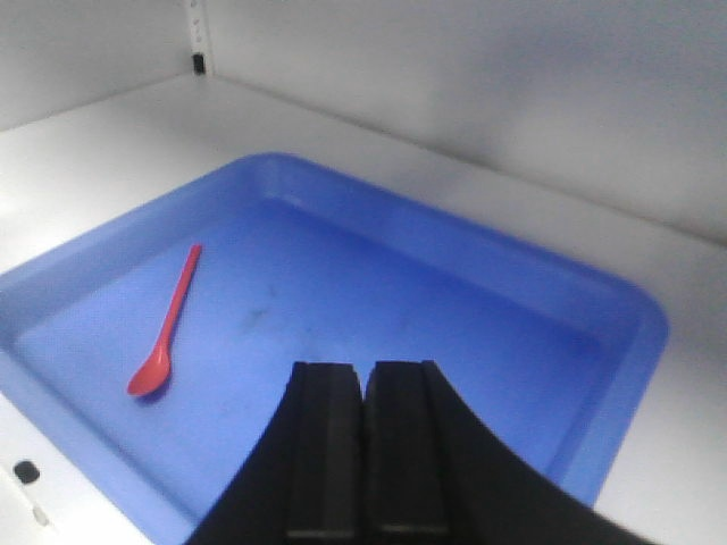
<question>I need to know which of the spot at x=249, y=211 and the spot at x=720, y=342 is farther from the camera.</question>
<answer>spot at x=249, y=211</answer>
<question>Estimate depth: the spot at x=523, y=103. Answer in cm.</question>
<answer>46.7</answer>
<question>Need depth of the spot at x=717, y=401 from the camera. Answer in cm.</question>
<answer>29.4</answer>
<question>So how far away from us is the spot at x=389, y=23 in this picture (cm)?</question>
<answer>51.1</answer>
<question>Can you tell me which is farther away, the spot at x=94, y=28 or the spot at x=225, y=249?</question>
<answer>spot at x=94, y=28</answer>
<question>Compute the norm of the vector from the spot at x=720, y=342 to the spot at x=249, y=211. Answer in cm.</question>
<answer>32.6</answer>
